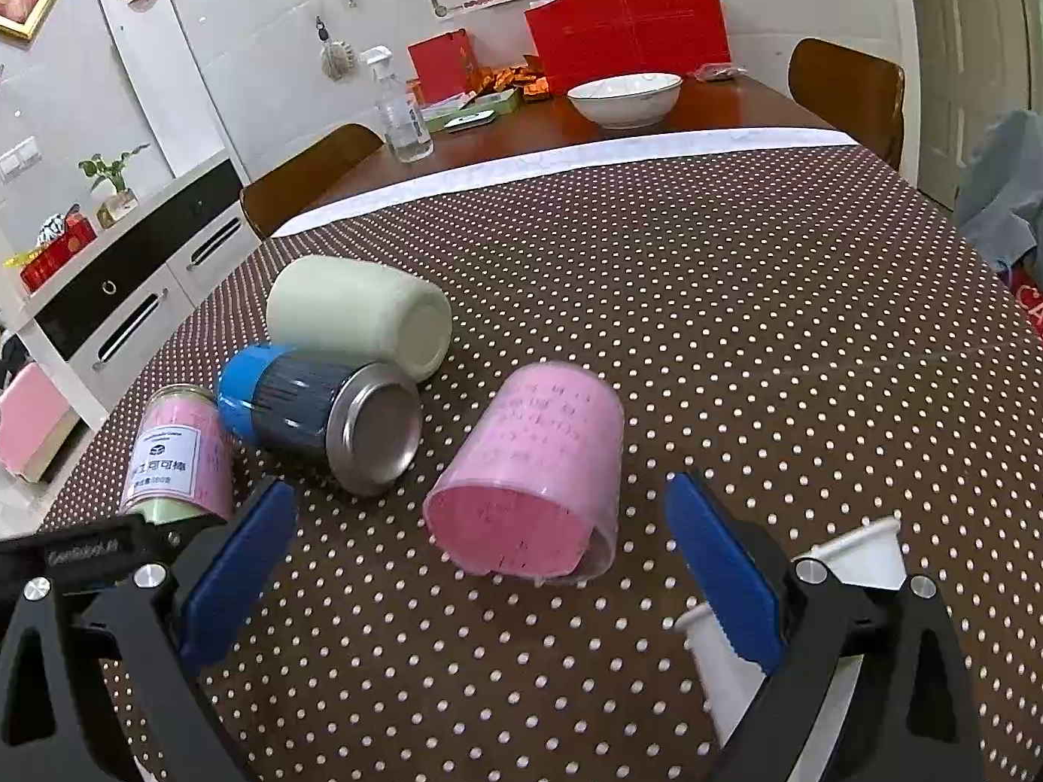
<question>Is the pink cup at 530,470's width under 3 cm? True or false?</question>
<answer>false</answer>
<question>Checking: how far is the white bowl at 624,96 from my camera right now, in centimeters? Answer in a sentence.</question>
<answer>The white bowl at 624,96 is at a depth of 51 cm.</answer>
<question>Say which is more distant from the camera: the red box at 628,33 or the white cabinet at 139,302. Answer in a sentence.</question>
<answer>Of the red box at 628,33 and the white cabinet at 139,302, the more remote from the camera is the white cabinet.</answer>
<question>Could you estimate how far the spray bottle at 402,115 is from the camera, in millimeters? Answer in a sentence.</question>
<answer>Looking through the camera, the spray bottle at 402,115 is about 711 mm away.</answer>
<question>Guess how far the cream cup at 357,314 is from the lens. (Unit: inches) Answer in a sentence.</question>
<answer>In this image, the depth of the cream cup at 357,314 is roughly 10 in.</answer>
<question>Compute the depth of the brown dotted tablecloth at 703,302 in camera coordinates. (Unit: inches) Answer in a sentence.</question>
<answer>The distance from the camera to the brown dotted tablecloth at 703,302 is 10 in.</answer>
